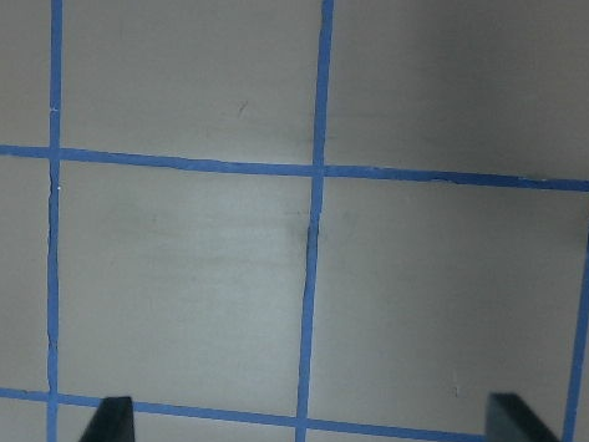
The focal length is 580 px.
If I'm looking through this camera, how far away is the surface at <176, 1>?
49.2 centimetres.

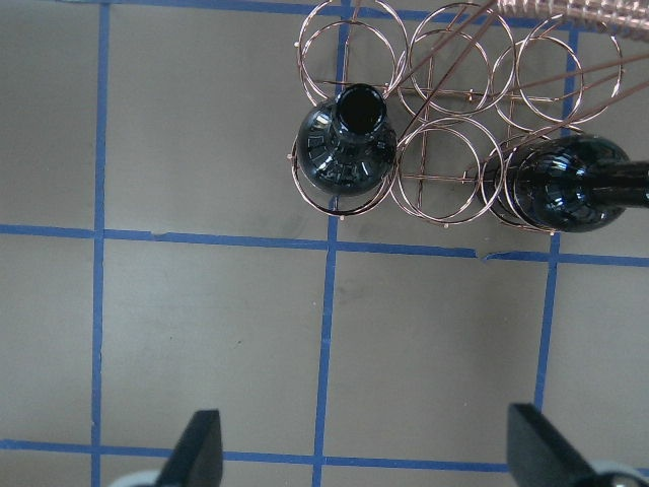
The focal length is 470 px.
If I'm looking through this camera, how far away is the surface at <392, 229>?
49.6 centimetres.

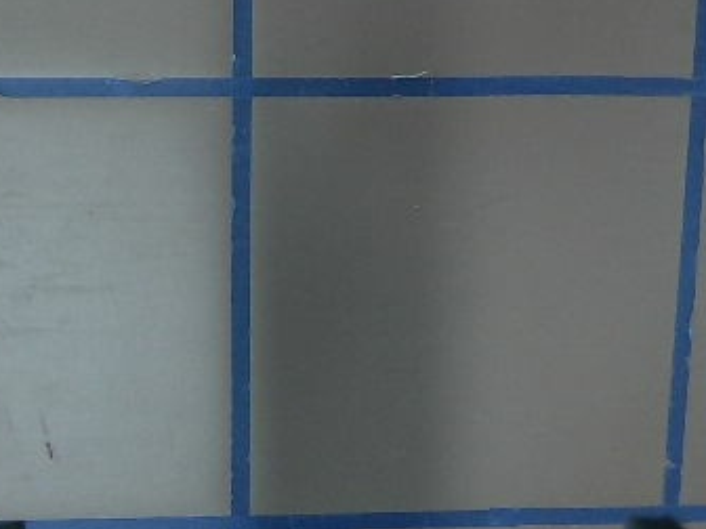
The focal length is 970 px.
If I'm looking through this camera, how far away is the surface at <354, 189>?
51.3 centimetres.

